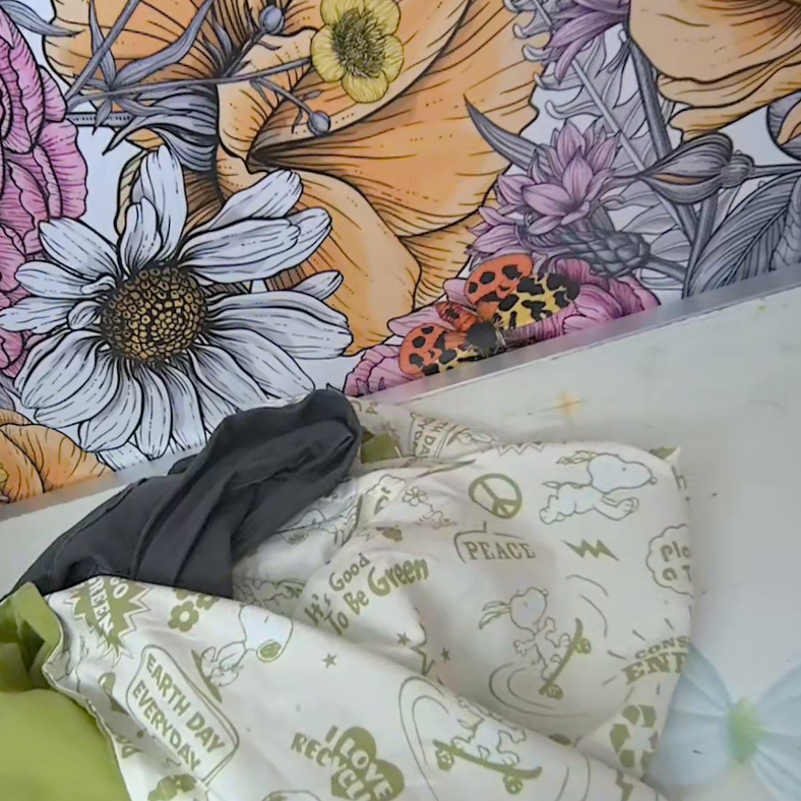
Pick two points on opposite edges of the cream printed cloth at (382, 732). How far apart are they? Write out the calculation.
True size ~ 27.6 cm
Edges: (110, 732), (656, 732)
Apparent size = 656 - 110 = 546 px
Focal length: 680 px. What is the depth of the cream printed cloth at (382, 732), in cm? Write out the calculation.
Distance from the camera = focal length * true size / apparent size = 680 * 27.6 / 546 = 34.4 cm
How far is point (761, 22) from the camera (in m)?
0.41
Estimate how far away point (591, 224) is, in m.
0.51
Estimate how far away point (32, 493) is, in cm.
75.2
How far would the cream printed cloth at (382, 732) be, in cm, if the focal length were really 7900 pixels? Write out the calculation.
Distance from the camera = focal length * true size / apparent size = 7900 * 27.6 / 546 = 399.3 cm
